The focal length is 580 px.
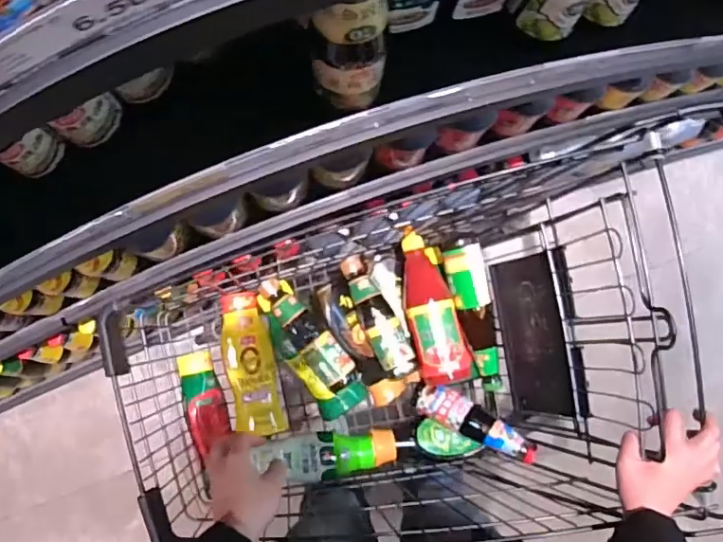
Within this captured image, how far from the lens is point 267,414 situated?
0.869 metres

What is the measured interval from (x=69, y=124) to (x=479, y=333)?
64.8 centimetres

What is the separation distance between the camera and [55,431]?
1297mm

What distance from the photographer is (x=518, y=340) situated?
0.817 m

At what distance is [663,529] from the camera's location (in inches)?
18.42

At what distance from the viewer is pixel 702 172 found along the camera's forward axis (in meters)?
1.365

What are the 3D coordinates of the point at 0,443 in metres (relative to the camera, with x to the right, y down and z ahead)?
(-0.978, 0.420, 1.297)

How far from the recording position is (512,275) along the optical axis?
803 millimetres

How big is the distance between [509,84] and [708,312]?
1.278 meters

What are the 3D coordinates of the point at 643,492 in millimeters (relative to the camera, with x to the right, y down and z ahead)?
(291, 216, 512)

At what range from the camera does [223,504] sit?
0.534m

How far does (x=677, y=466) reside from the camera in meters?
0.501

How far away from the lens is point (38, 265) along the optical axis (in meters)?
0.516

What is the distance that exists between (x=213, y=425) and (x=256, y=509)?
0.342 meters

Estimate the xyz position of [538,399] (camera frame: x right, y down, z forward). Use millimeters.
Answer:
(262, 184, 813)
